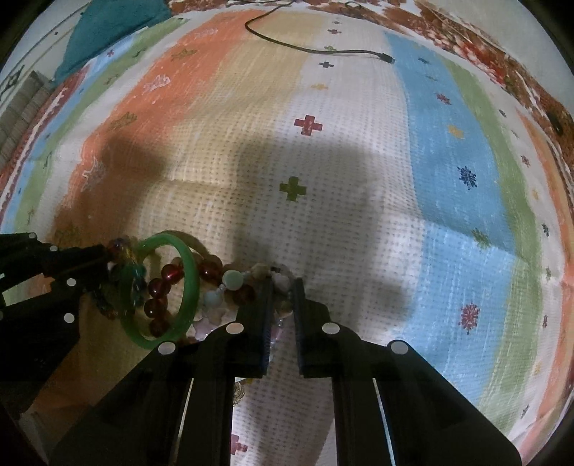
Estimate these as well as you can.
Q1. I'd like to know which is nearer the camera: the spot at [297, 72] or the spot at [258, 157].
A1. spot at [258, 157]

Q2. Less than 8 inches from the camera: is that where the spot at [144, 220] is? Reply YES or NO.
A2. YES.

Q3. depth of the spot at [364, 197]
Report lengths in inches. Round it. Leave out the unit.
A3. 5

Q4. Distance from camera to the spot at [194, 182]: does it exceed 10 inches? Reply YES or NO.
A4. NO.

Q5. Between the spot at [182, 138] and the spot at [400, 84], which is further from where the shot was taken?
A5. spot at [400, 84]

